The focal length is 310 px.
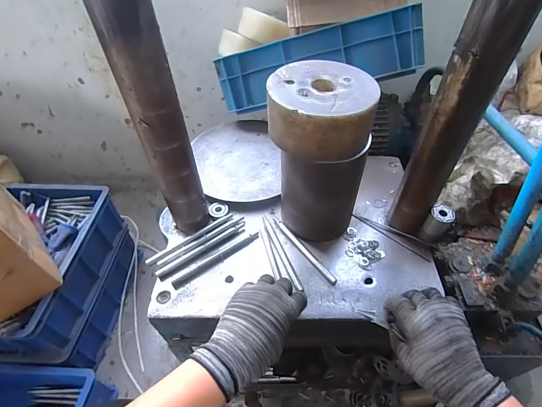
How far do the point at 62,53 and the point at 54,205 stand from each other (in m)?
0.453

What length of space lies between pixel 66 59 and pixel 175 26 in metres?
0.366

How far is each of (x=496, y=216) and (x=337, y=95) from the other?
55.6 cm

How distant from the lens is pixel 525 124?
25.78 inches

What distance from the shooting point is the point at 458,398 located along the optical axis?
0.338 m

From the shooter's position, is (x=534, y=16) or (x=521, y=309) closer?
(x=534, y=16)

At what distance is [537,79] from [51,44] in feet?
4.330

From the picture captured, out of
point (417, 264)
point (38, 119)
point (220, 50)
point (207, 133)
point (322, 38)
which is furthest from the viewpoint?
point (38, 119)

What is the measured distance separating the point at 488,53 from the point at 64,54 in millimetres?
1097

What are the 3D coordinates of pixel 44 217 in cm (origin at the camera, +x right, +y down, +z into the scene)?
(-59.7, 4.0, 87.9)

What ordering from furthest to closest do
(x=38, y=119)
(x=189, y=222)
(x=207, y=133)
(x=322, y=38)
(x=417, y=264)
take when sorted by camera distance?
(x=38, y=119) → (x=207, y=133) → (x=322, y=38) → (x=189, y=222) → (x=417, y=264)

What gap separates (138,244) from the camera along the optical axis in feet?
3.346

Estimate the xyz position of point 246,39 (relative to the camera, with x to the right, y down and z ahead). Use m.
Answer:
(-0.058, -0.403, 0.796)

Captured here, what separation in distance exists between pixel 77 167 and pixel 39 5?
0.547m

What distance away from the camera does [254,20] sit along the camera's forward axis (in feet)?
2.508

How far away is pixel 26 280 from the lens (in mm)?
634

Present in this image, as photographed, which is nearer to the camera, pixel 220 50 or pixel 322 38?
pixel 322 38

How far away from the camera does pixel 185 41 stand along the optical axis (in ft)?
3.037

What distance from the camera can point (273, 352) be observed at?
14.77 inches

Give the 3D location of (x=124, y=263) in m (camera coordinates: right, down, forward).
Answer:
(-0.428, 0.178, 0.956)

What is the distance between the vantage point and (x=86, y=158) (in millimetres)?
1226

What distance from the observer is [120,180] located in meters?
1.305

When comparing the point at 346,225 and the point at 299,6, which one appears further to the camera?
the point at 299,6
